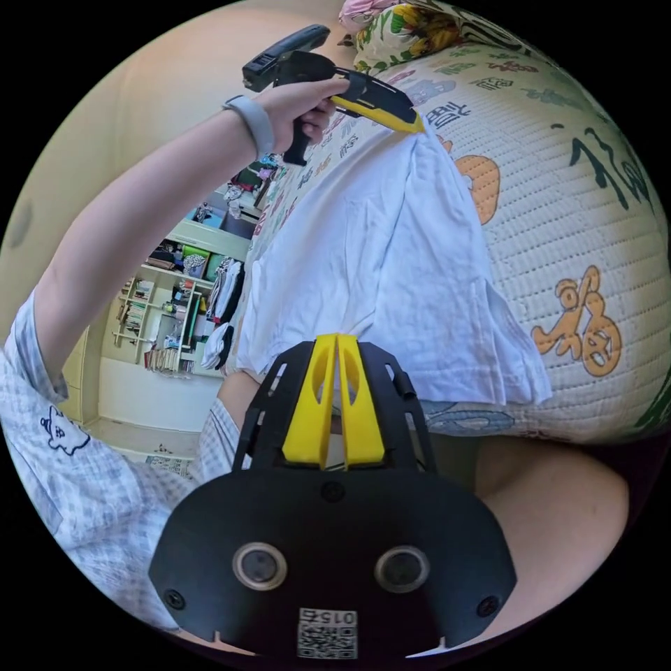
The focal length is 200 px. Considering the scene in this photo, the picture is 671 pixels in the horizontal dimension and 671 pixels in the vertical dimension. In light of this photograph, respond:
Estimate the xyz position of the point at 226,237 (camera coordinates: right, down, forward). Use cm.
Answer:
(-144.5, -132.5, 209.5)

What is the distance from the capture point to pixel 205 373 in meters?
1.99

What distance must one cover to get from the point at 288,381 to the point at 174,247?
9.450ft

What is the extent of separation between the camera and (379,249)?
0.15 meters

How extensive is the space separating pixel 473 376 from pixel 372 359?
0.06m

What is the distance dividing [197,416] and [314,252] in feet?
9.18

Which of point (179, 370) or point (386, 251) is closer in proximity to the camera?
point (386, 251)

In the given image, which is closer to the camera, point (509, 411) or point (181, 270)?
point (509, 411)

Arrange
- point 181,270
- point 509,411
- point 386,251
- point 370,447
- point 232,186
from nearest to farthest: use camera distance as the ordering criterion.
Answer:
point 370,447, point 509,411, point 386,251, point 232,186, point 181,270

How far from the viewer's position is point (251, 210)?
1695 millimetres

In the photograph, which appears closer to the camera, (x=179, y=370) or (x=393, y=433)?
(x=393, y=433)

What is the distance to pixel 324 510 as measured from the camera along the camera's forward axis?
4.0cm

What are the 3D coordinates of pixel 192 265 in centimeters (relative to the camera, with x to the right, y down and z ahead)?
(-175.4, -91.0, 188.6)

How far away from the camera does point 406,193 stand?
0.453ft

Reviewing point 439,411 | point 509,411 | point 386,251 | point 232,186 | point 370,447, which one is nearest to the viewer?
point 370,447

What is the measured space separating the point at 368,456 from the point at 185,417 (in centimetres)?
291.6

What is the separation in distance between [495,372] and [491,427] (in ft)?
0.17

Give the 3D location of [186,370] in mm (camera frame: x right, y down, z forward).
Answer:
(-1801, 343, 1911)

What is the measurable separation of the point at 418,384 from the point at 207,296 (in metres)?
2.68

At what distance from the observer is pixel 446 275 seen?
104 millimetres

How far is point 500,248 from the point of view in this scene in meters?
0.09

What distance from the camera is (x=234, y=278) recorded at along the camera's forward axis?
2.620 feet

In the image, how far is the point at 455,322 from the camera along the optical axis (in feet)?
0.32
